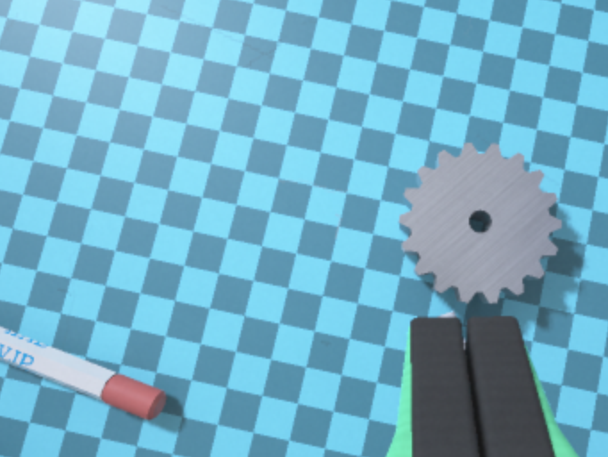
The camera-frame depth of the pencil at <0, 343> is 16.5 centimetres.
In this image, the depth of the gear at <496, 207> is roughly 14.0 centimetres.
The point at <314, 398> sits 15.5 centimetres from the camera.
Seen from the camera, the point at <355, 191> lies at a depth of 16.1 centimetres.
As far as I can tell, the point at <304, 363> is 15.7 centimetres from the camera.
